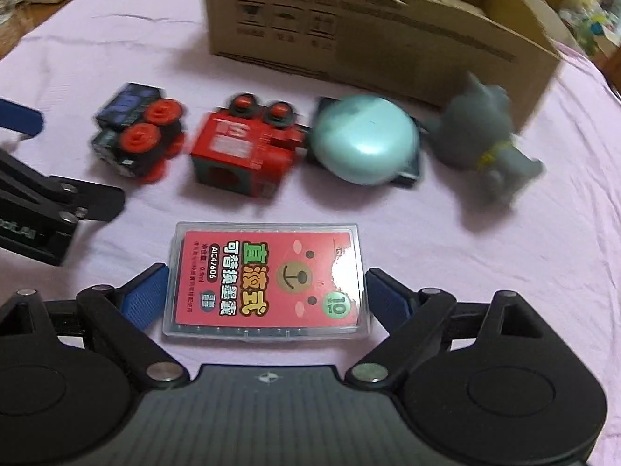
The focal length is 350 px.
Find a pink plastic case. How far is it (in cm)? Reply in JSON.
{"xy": [268, 280], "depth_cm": 13.1}
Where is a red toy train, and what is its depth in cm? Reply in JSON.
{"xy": [250, 146], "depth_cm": 16.7}
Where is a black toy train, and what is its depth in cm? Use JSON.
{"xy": [138, 137], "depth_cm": 17.0}
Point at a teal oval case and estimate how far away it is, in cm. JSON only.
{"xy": [364, 139], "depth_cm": 16.6}
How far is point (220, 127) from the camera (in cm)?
17.3
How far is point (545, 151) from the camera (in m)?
0.21
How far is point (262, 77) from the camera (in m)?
0.24
